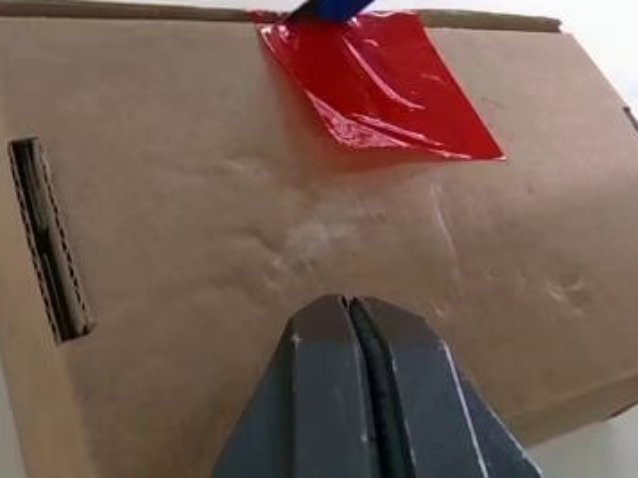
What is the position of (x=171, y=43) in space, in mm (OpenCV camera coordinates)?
(-27, -35, 126)

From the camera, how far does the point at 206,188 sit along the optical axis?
0.110 m

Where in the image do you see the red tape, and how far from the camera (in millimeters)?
(373,88), 138 millimeters

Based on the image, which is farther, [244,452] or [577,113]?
[577,113]

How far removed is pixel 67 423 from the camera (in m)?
0.087

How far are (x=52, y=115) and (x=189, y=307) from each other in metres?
0.039

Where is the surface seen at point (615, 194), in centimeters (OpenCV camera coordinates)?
(6.1, -0.9, 14.7)

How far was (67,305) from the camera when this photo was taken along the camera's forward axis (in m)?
0.092

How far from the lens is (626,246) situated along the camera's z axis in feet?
0.454

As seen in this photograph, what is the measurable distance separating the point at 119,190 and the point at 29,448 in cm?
4.9

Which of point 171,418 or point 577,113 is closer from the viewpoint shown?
point 171,418

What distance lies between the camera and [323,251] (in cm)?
11.2

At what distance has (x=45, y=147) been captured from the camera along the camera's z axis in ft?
0.347

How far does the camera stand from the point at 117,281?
0.316ft

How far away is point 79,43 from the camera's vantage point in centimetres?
12.0

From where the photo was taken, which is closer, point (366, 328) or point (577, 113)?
point (366, 328)

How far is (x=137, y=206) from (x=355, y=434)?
5.6 cm

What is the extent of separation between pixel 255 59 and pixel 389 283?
5.0cm
